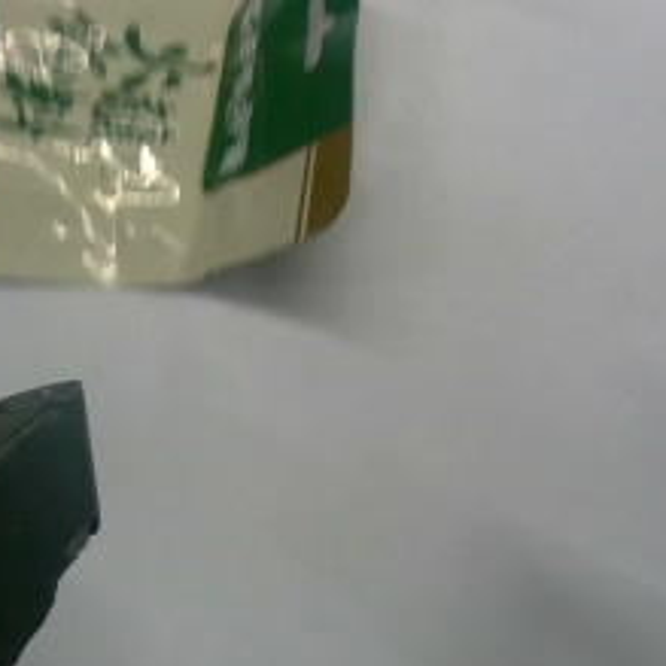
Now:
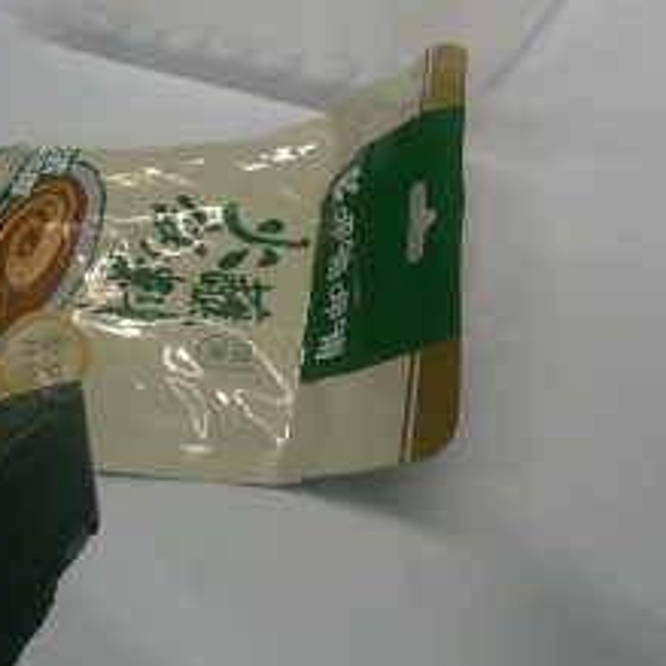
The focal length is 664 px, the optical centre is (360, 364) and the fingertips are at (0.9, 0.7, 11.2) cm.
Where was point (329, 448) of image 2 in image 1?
[230, 241]
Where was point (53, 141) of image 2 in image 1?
out of view
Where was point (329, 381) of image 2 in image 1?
[233, 191]
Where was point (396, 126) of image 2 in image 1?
out of view
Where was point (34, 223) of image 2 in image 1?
out of view
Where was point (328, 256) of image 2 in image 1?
[233, 79]
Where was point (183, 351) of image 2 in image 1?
[85, 164]
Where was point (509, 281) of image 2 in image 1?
[408, 112]
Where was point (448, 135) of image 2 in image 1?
out of view
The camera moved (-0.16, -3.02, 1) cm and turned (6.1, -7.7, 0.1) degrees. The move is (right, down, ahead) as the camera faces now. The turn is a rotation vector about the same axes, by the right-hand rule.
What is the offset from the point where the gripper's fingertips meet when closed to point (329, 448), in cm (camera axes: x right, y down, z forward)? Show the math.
Same point in image 1: (230, 241)
Lens distortion: small
Without the rotation = (230, 241) rotated by (-6.1, 7.7, -0.1) degrees = (322, 315)
Parallax in y = 315 − 448 = -133 px
Pixels from centre = 315 − 364 = -49 px
Depth = (focal length × move down − pixels from centre × move ahead) ÷ parallax = (664 × (-3.02) − (-49) × 1) ÷ (-133) = (-2005.28 − (-49)) ÷ (-133) = -1956.28 ÷ (-133) = 14.7 cm
Right of the camera = (x − centre x) × depth ÷ focal length = (329 − 360) × 14.7 ÷ 664 = -0.7 cm
Down from the camera = (y − centre y) × depth ÷ focal length = (448 − 364) × 14.7 ÷ 664 = 1.9 cm
Offset = (right, down, depth) − fingertips = (-0.7, 1.9, 14.7) − (0.9, 0.7, 11.2) = (-1.6, 1.2, 3.5) cm
Between the fingers? no
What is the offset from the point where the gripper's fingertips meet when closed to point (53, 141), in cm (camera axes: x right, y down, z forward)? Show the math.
Same point in image 1: out of view, so can't triangulate
Estimated depth ≈ 25.5 cm
Right of the camera = (x − centre x) × depth ÷ focal length = (53 − 360) × 25.5 ÷ 664 = -11.8 cm
Down from the camera = (y − centre y) × depth ÷ focal length = (141 − 364) × 25.5 ÷ 664 = -8.6 cm
Offset = (right, down, depth) − fingertips = (-11.8, -8.6, 25.5) − (0.9, 0.7, 11.2) = (-12.7, -9.3, 14.3) cm
Between the fingers? no
